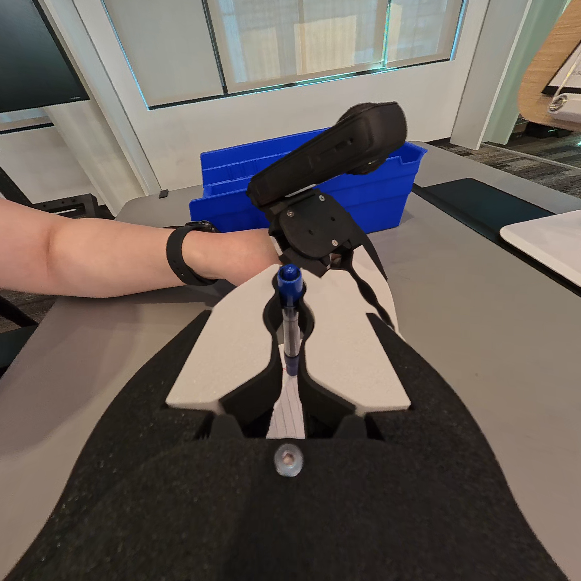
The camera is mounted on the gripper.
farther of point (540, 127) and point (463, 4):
Point (540, 127).
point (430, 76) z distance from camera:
8 feet.
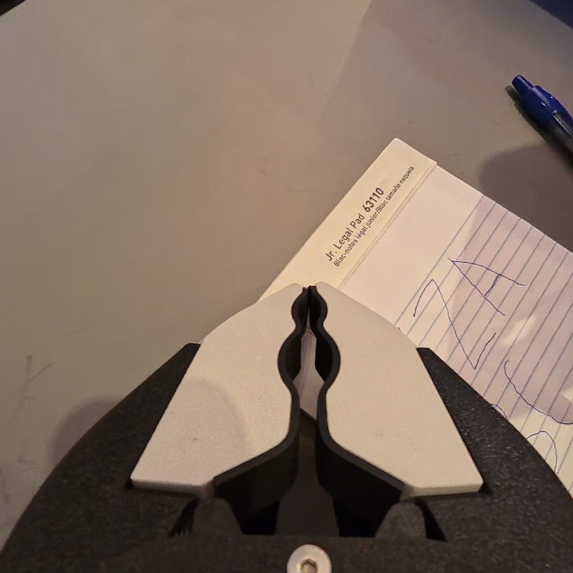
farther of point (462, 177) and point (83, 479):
Point (462, 177).
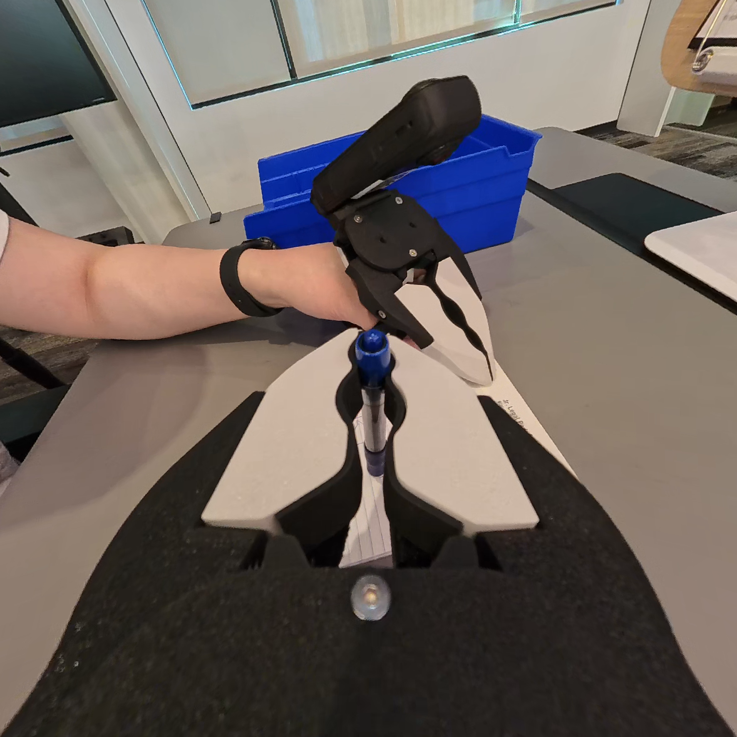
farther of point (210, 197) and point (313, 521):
Point (210, 197).
